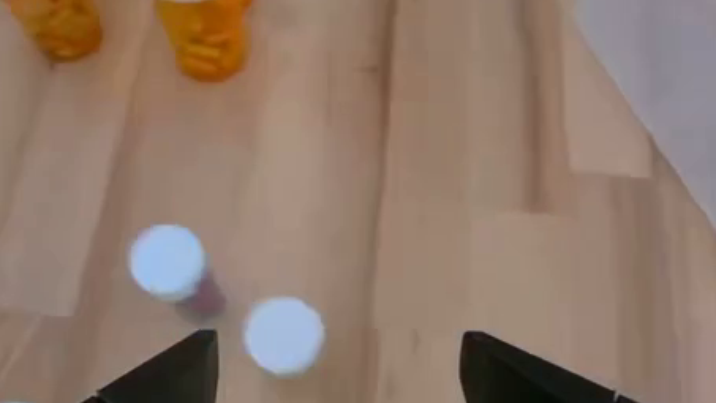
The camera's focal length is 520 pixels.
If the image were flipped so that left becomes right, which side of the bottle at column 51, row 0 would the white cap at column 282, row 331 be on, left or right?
left
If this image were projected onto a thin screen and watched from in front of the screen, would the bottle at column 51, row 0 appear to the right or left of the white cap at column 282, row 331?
left
